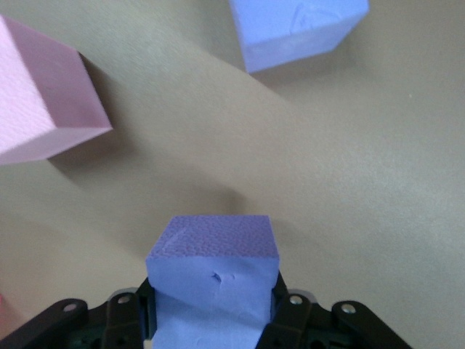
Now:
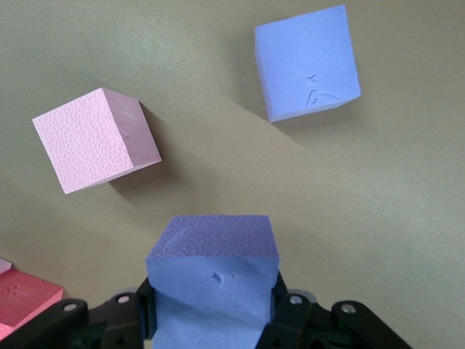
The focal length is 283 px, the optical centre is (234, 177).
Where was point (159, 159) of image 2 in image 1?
[109, 127]
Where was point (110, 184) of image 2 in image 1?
[50, 161]
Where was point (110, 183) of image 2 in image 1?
[49, 160]
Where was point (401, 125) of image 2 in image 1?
[417, 70]
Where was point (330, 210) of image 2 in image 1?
[329, 184]
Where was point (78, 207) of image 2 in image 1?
[10, 193]
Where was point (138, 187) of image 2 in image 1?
[85, 165]
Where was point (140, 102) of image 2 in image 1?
[80, 53]
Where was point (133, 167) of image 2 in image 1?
[56, 128]
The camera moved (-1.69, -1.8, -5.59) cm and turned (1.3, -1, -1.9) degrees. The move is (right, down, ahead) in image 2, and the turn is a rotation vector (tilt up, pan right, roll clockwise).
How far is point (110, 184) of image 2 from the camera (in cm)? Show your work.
Match in image 1: (50, 161)
Lens distortion: small
Without the rotation = (50, 161) rotated by (-1.3, 1, 1.9) degrees = (58, 162)
Shift in x = 58 - 110 = -52 px
Pixels from centre = 58 - 234 = -176 px
Depth = (focal length * move right - pixels from centre * move ahead) / shift = (283 * (-1.69) - (-176) * (-5.59)) / (-52) = (-478.27 - 983.84) / (-52) = -1462.11 / (-52) = 28.1 cm
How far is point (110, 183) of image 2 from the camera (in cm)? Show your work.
Match in image 1: (49, 160)
Lens distortion: small
Without the rotation = (49, 160) rotated by (-1.3, 1, 1.9) degrees = (57, 161)
Shift in x = 57 - 110 = -53 px
Pixels from centre = 57 - 234 = -177 px
Depth = (focal length * move right - pixels from centre * move ahead) / shift = (283 * (-1.69) - (-177) * (-5.59)) / (-53) = (-478.27 - 989.43) / (-53) = -1467.7 / (-53) = 27.7 cm
